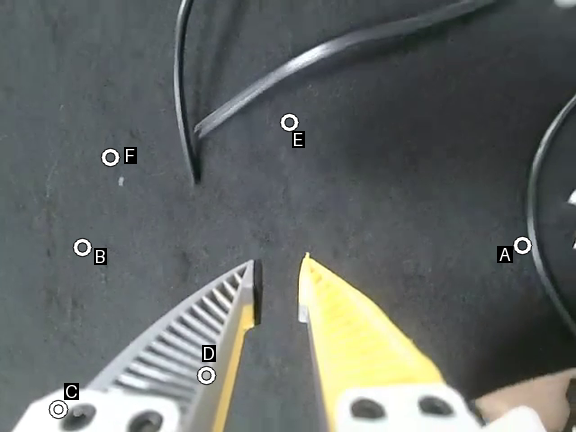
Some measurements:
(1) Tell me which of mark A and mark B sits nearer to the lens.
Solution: mark A
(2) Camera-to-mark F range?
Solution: 194 mm
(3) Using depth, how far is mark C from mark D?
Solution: 27 mm
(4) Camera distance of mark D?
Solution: 84 mm
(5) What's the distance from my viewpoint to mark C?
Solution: 71 mm
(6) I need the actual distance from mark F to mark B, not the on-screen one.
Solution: 51 mm
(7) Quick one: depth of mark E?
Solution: 170 mm
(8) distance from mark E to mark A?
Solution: 103 mm
